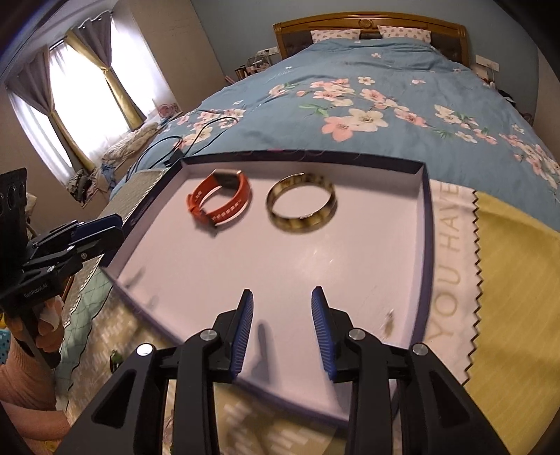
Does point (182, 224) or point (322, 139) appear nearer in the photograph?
point (182, 224)

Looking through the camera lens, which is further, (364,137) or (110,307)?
(364,137)

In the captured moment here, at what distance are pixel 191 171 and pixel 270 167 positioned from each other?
0.426 ft

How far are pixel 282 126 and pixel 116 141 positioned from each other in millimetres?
2406

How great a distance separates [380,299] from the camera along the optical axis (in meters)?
0.125

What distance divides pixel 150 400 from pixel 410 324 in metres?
0.135

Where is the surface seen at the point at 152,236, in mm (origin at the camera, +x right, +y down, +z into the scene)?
(-159, -8, 231)

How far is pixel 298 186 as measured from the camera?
0.202m

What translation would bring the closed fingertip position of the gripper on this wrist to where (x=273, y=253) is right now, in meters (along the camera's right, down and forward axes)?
(-0.007, -0.027, 0.038)

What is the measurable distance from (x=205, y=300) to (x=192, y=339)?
0.091 meters

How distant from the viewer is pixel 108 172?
57.19 inches

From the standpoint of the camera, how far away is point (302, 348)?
121mm

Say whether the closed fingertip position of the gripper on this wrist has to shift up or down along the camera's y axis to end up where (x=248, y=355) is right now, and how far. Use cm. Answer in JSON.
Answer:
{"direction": "down", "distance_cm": 3.8}

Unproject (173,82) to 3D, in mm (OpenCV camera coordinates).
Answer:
(-1179, -1744, 1643)

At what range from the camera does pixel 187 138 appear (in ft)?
2.278

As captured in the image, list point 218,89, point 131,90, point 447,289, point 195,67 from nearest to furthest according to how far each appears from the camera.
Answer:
point 447,289 < point 131,90 < point 195,67 < point 218,89

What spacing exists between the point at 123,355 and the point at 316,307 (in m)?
0.194

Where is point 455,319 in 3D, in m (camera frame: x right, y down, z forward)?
(0.114, 0.050, 0.099)

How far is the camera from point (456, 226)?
13.4cm

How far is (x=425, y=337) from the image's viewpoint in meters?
0.102

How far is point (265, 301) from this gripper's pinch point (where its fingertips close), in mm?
21

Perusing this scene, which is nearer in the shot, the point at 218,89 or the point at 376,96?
the point at 376,96

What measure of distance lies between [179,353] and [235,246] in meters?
0.118

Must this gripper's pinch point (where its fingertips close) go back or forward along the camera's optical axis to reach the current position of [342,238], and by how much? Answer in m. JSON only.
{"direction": "forward", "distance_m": 0.029}

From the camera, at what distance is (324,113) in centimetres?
39.2

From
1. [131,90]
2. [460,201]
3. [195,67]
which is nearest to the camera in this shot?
[460,201]

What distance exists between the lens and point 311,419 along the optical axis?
9.3 centimetres
